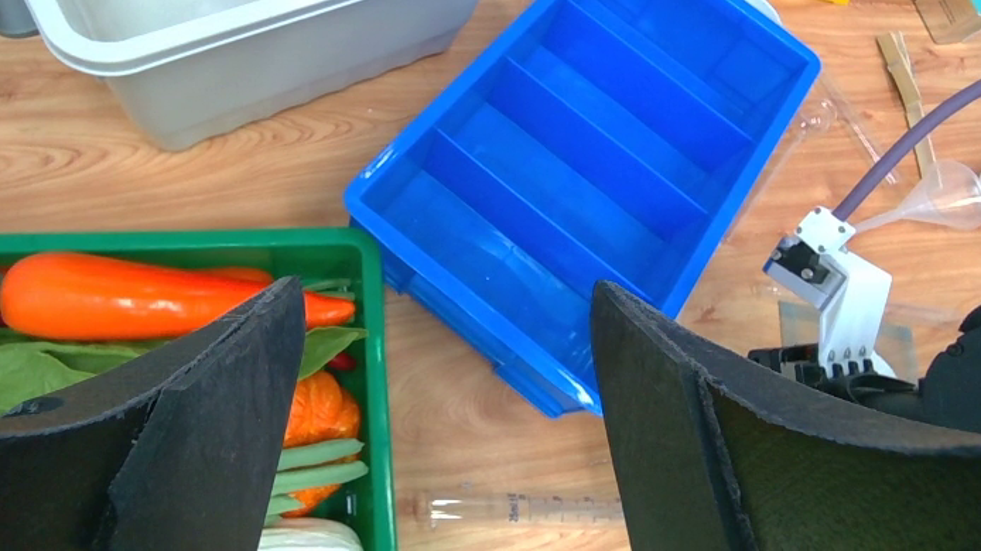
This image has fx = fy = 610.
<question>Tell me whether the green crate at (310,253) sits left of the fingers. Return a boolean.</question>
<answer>true</answer>
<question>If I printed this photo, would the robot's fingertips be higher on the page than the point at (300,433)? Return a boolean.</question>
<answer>true</answer>
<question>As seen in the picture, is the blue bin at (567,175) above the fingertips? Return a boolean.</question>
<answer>true</answer>
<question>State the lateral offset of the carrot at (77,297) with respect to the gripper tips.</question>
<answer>left: 18.6 cm</answer>
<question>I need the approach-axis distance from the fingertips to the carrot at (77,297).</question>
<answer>7.8 cm</answer>
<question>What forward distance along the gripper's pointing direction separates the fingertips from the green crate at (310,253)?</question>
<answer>13.5 cm</answer>
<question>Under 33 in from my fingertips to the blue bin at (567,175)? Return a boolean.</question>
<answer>true</answer>
